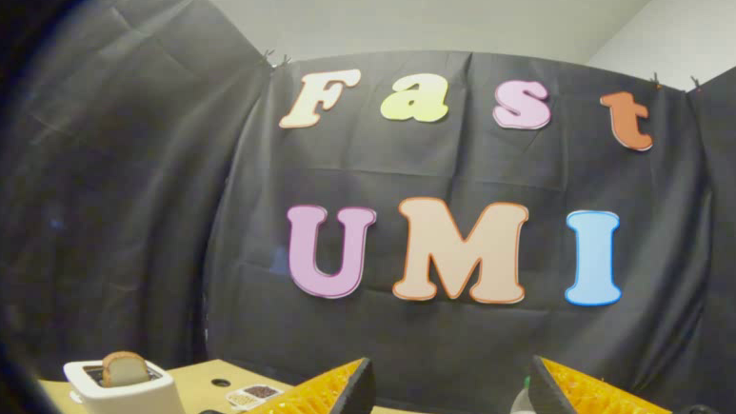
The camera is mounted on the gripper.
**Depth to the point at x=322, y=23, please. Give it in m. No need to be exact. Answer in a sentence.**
It's roughly 1.58 meters from the lens.

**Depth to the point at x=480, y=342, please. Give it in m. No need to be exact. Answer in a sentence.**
It's roughly 0.71 meters from the lens.

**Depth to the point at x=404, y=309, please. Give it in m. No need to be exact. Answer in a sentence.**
It's roughly 0.81 meters from the lens.

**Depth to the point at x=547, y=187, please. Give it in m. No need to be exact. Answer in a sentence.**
It's roughly 0.80 meters from the lens.

